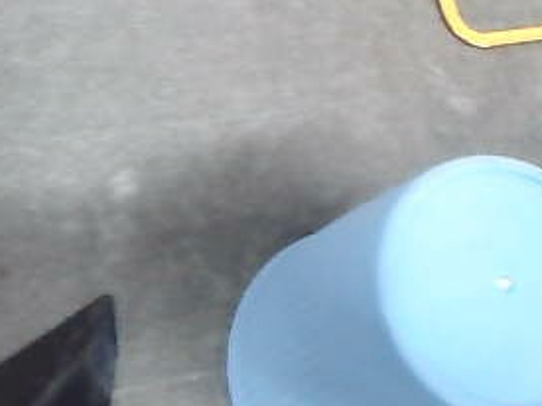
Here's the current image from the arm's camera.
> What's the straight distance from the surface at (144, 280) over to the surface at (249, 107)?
A string stretched from the surface at (144, 280) to the surface at (249, 107) would measure 6.9 centimetres.
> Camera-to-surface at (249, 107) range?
Seen from the camera, the surface at (249, 107) lies at a depth of 31.0 centimetres.
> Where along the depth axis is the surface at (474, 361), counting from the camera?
The z-distance from the camera to the surface at (474, 361) is 17.9 centimetres.
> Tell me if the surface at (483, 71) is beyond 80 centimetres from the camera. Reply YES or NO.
NO.
